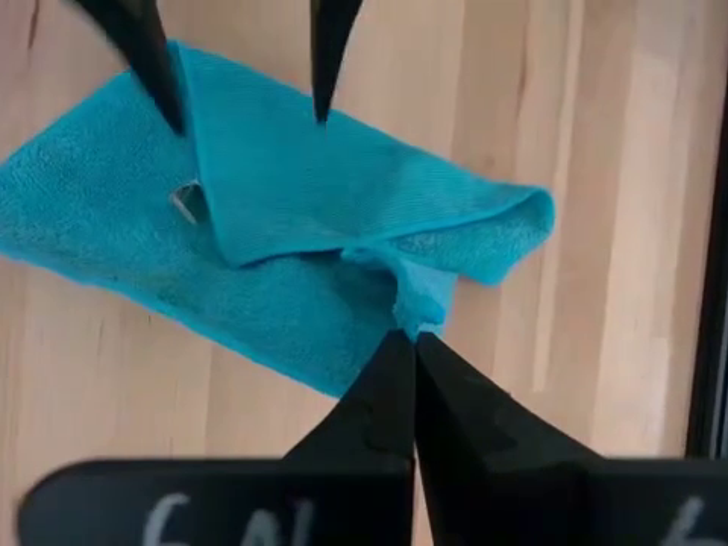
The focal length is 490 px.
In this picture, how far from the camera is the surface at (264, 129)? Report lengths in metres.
About 0.282 metres.
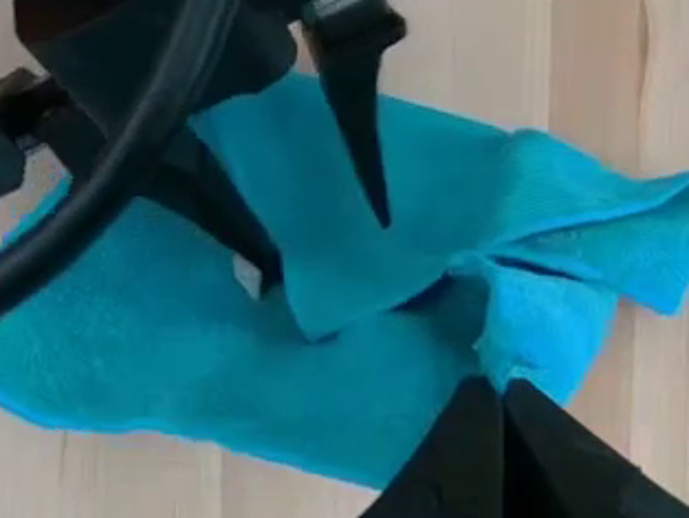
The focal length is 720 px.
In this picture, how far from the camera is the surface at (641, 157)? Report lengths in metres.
About 0.331 metres.
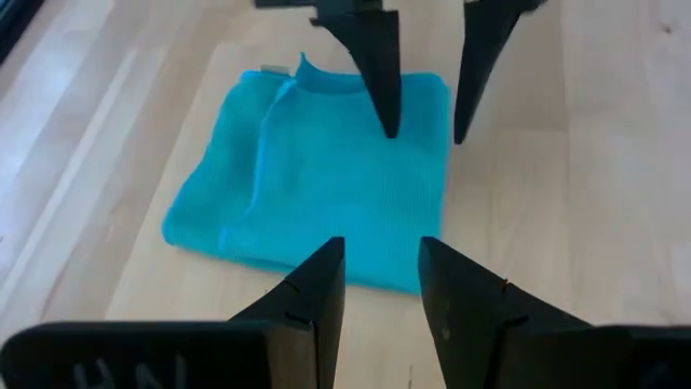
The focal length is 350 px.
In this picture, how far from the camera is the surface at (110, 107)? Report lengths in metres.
About 0.301 metres.
